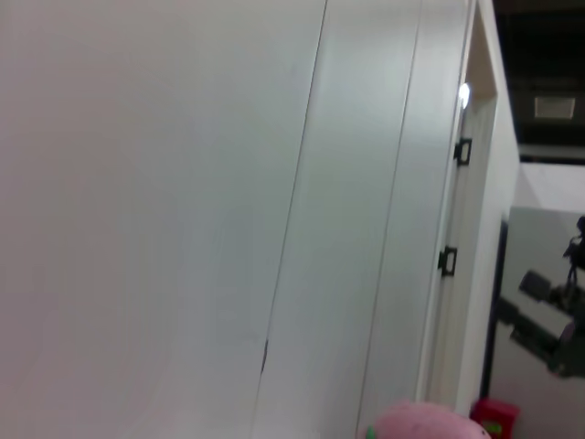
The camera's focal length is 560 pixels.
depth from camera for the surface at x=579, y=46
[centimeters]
290.6 cm from the camera.
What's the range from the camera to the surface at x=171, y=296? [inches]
15.7 in, roughly.
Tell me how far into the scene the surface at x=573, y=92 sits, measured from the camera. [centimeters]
The depth is 312.8 cm.
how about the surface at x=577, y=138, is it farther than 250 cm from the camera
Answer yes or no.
Yes.
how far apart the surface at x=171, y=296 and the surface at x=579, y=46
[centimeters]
Close to 312.4 cm.
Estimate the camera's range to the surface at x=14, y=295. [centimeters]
29.8 cm, roughly.
